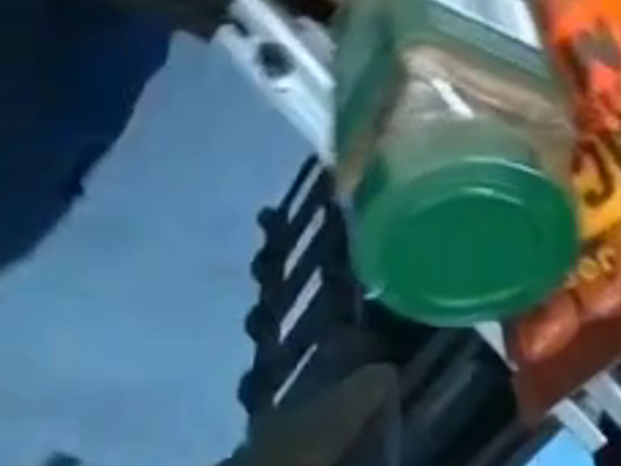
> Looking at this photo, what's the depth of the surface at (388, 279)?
approximately 7 in
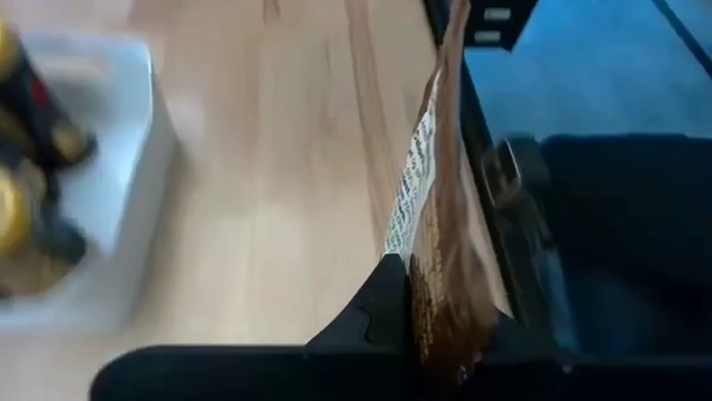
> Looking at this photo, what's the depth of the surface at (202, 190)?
approximately 13 in
